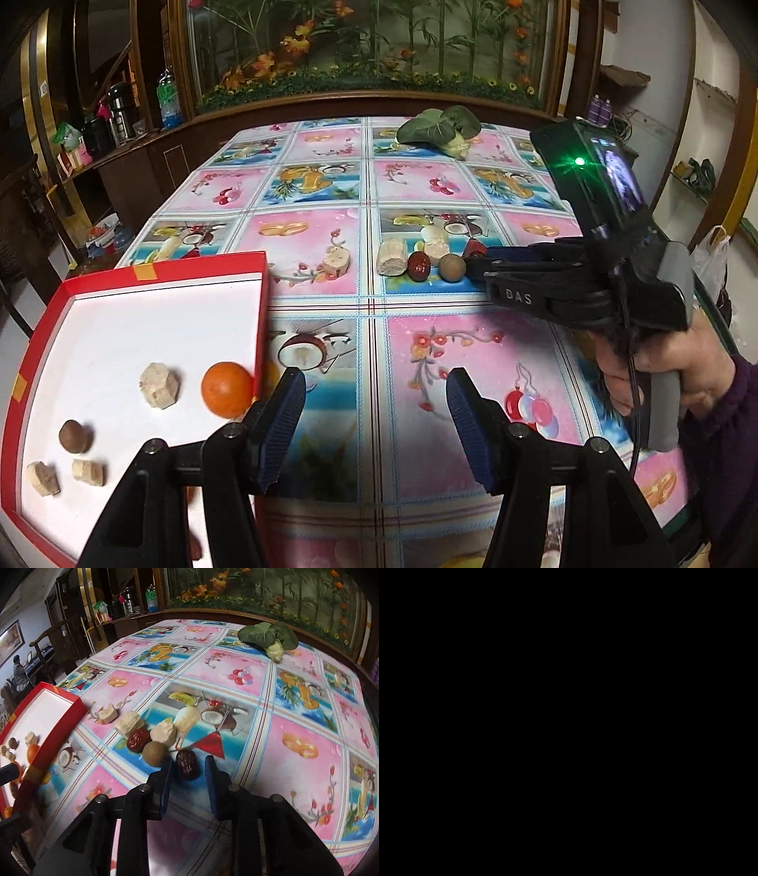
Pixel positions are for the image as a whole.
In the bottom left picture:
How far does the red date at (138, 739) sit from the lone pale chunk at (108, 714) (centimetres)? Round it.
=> 6 centimetres.
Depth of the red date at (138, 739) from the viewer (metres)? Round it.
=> 0.13 metres.
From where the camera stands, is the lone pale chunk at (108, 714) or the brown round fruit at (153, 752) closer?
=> The brown round fruit.
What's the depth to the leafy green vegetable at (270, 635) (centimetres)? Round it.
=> 22 centimetres.
